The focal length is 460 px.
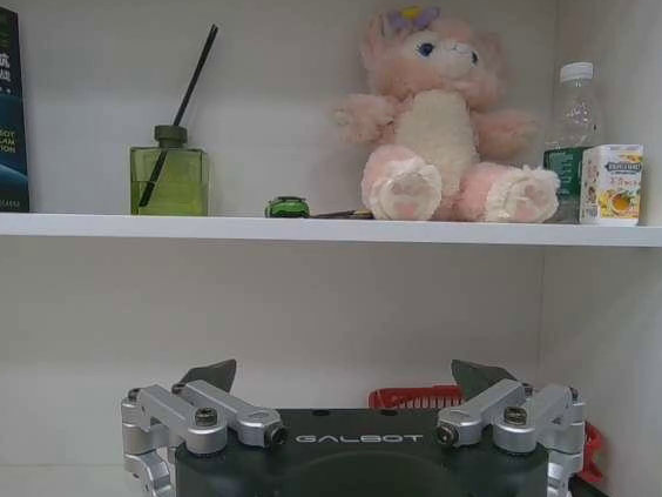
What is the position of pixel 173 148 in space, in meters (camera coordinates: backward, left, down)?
(-0.579, 0.198, -0.125)

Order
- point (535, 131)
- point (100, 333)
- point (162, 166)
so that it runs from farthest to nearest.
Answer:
point (100, 333) > point (162, 166) > point (535, 131)

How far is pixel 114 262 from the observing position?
0.614 meters

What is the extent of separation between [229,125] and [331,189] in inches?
6.31

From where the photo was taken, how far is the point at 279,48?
0.614 metres

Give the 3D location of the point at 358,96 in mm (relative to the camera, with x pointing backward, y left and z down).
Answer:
(-526, -31, -170)

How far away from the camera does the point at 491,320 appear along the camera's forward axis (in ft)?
2.144

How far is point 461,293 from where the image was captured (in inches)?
25.52

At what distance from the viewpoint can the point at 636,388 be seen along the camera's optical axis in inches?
18.44

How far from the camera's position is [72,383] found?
0.618 m

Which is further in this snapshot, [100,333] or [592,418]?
[100,333]

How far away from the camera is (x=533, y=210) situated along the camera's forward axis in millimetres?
450

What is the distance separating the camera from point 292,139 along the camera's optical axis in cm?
62.3

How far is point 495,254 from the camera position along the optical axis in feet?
2.132

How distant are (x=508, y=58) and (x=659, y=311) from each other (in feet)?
1.237

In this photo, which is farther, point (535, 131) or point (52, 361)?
point (52, 361)

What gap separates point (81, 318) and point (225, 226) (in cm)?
35.8

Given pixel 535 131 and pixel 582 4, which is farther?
pixel 582 4

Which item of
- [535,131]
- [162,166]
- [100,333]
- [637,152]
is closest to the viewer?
[637,152]

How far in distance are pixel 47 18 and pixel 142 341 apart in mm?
435

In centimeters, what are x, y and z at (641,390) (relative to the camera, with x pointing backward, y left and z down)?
(-46.3, -31.1, 14.2)

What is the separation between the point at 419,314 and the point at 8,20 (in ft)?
2.124

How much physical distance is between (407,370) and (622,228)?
33.8 centimetres
